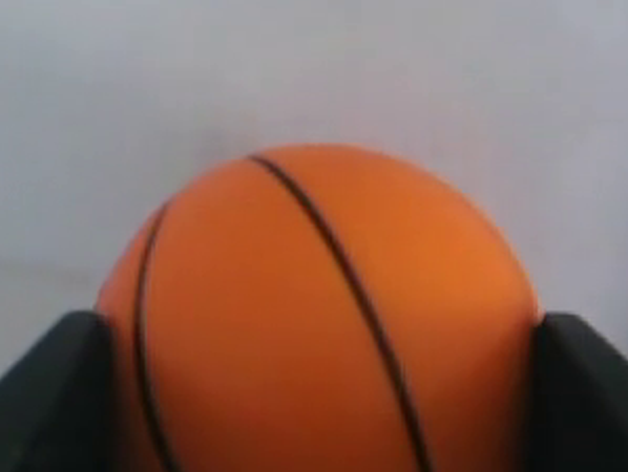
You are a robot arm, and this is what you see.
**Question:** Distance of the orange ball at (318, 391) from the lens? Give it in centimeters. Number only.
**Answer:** 10.6

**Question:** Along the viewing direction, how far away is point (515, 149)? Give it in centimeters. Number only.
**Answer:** 15.5

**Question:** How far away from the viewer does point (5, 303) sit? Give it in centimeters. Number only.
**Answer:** 17.4

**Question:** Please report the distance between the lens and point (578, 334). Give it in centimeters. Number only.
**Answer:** 11.3

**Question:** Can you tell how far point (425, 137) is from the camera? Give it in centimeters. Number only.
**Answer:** 15.6

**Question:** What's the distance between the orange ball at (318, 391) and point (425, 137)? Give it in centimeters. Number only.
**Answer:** 6.1

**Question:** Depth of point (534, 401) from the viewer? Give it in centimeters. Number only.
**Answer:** 11.3

